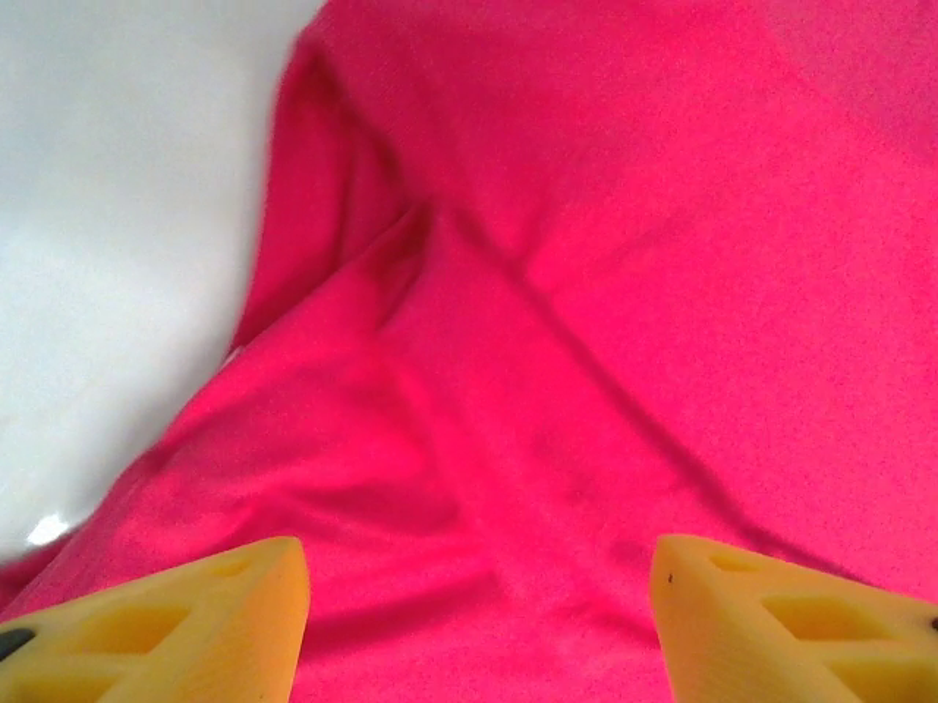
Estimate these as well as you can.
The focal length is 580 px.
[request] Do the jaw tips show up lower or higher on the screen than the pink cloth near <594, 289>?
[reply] lower
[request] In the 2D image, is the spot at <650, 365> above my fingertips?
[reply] yes
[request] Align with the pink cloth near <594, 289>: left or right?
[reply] right
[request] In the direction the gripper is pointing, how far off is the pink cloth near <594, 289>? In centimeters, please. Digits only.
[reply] 10.4
